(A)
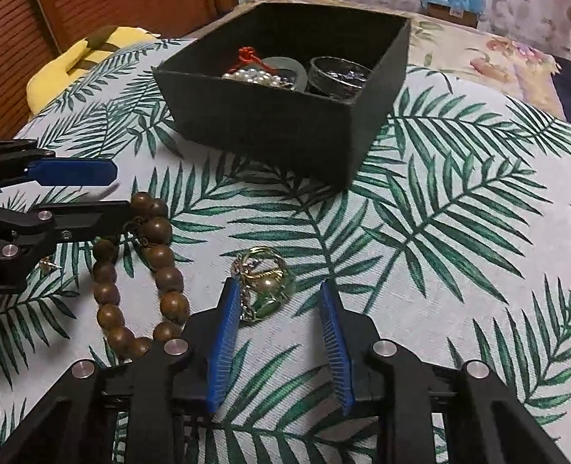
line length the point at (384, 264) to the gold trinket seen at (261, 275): 56 mm.
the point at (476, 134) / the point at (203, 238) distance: 186 mm.
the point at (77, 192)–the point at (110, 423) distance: 192 mm.
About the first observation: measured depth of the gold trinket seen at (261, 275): 138 mm.
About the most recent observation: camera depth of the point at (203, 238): 159 mm.
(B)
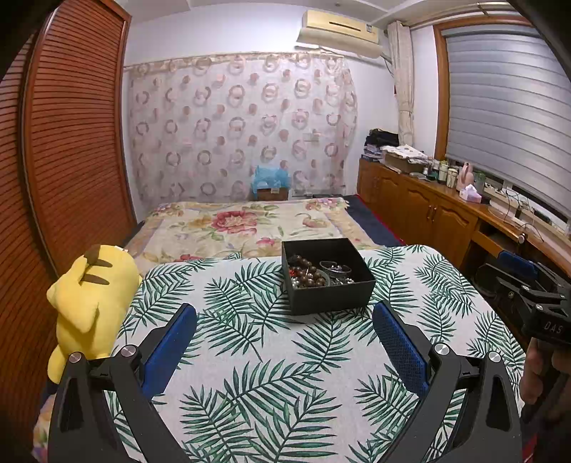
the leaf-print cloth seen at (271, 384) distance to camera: 219 mm.
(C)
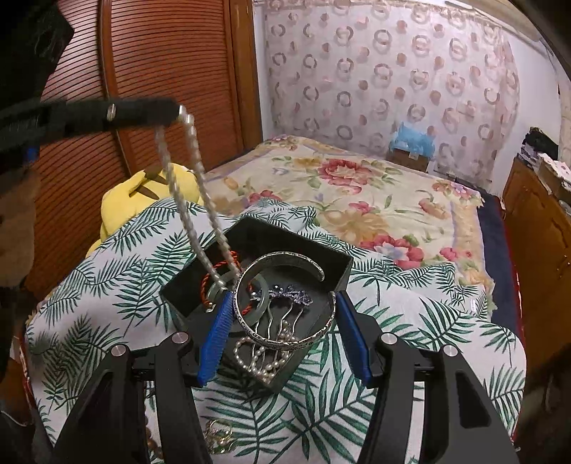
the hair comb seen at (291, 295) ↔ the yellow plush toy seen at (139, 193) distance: 635 mm.
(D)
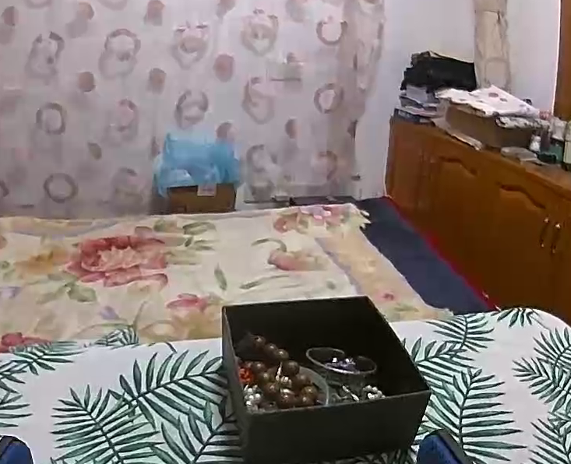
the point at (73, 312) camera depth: 943 mm.
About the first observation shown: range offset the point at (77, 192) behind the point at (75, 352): 65 mm.
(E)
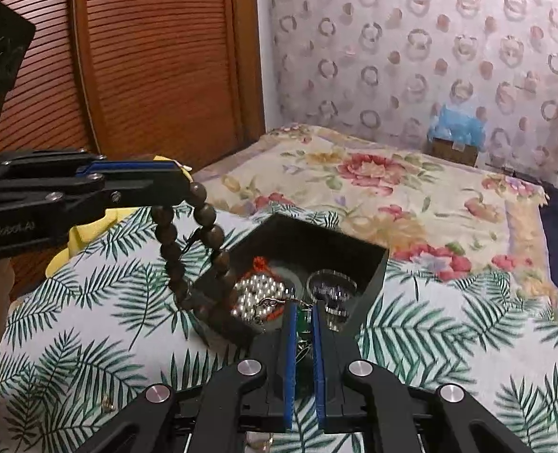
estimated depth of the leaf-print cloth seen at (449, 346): 214 mm.
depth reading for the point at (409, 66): 1580 mm.
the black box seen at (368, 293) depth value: 224 mm.
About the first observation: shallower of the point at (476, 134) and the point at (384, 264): The point at (384, 264).
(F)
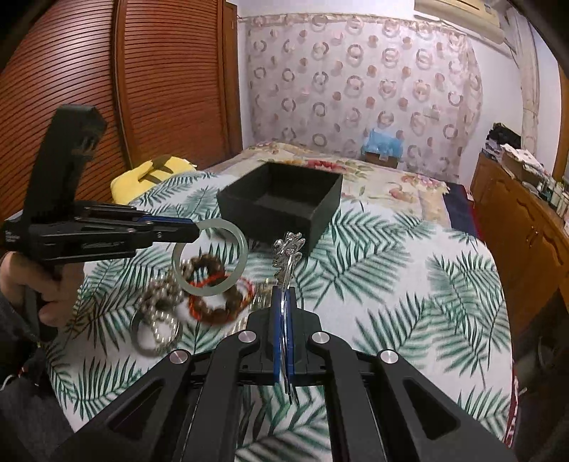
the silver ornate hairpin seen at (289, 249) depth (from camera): 132 mm.
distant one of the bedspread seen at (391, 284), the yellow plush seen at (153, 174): The yellow plush.
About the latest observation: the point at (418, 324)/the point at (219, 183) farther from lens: The point at (219, 183).
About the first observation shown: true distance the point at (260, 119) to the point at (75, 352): 157 mm.
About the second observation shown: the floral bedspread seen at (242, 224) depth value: 1208 mm.
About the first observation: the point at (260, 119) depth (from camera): 150 mm.
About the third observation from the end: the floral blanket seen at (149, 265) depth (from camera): 1180 mm.
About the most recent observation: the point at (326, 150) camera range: 2030 mm.
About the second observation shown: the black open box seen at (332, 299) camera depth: 306 mm.
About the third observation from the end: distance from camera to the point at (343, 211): 1598 mm.
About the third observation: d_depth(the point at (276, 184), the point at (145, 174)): 363 mm.
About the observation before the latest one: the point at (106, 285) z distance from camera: 326 mm.
